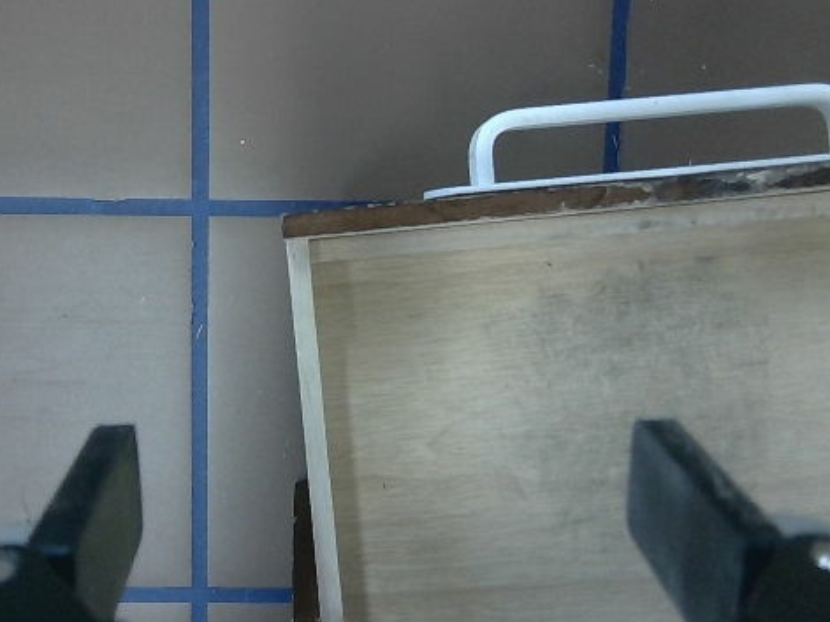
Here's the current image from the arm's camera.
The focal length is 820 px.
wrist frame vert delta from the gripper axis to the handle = Up: 55 mm.
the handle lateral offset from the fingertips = Right: 195 mm.
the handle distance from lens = 343 mm.
